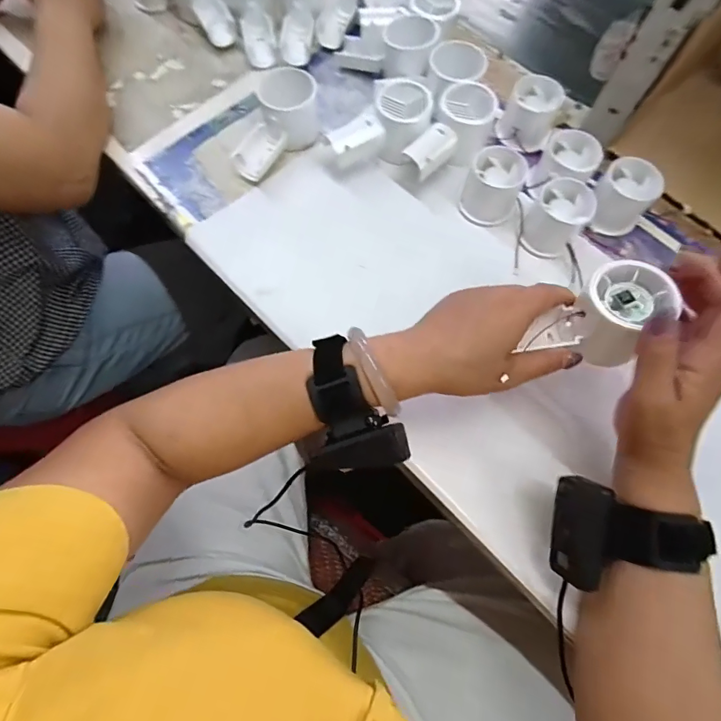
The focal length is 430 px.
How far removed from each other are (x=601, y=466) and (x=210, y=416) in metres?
0.31

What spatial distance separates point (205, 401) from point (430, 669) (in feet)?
1.23

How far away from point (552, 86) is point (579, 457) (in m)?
0.38

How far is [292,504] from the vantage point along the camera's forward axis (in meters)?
0.55

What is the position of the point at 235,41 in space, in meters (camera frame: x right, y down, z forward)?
(-0.149, -0.382, 0.509)

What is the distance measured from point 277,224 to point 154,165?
0.15 m

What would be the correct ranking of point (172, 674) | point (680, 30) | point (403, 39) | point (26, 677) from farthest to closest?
1. point (403, 39)
2. point (680, 30)
3. point (172, 674)
4. point (26, 677)

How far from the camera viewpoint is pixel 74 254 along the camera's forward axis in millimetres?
556

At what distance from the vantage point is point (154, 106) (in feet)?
1.57

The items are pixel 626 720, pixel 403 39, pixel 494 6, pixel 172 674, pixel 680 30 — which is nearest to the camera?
pixel 172 674

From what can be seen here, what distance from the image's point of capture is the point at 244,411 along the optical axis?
0.29m

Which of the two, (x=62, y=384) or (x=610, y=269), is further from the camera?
(x=62, y=384)

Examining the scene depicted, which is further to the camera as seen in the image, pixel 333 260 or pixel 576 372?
pixel 333 260

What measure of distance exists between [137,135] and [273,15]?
212 mm

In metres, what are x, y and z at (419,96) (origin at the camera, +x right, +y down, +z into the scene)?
(0.059, -0.264, 0.425)

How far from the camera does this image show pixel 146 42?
0.51 m

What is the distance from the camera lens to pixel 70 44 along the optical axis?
0.44 meters

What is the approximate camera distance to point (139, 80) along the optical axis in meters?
0.49

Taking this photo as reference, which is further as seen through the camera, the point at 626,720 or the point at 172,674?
the point at 626,720

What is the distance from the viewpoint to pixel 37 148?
395mm

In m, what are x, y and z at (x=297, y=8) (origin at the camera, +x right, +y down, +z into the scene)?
(-0.072, -0.401, 0.485)

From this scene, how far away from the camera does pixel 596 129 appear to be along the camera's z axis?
0.46 m

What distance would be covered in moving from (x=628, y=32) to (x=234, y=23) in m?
0.42
